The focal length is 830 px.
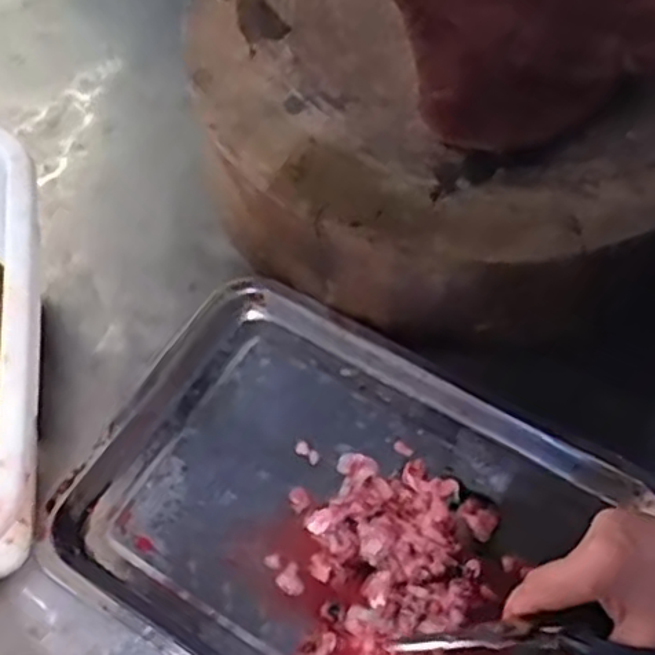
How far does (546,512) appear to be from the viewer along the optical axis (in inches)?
20.72

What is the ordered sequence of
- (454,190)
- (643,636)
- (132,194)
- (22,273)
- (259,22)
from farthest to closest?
(132,194), (259,22), (454,190), (22,273), (643,636)

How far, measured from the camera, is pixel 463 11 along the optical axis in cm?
56.9

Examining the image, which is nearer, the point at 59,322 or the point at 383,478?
the point at 383,478

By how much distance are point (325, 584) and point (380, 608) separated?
37 millimetres

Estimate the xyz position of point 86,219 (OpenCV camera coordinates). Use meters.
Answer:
(-0.191, -0.083, 0.653)

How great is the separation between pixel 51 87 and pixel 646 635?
0.602 metres

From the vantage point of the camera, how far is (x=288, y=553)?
1.688 ft

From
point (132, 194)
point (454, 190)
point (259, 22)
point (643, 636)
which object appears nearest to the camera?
point (643, 636)

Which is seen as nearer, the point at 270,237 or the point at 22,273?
the point at 22,273

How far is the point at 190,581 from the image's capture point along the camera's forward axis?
0.503 metres

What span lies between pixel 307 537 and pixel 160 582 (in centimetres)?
9.9

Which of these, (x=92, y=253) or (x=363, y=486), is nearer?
(x=363, y=486)

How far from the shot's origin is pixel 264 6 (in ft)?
1.995

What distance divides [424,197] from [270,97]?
12.6 cm

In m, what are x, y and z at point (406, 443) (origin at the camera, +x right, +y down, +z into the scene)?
(0.052, 0.079, 0.556)

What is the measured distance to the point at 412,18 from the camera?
0.590 meters

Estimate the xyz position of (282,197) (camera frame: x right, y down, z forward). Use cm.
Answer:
(-2.9, -7.9, 52.9)

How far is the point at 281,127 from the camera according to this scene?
0.556m

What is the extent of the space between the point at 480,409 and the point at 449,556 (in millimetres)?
101

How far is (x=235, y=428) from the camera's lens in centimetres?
56.3

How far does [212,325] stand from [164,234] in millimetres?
114

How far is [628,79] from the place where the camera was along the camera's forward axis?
0.563m
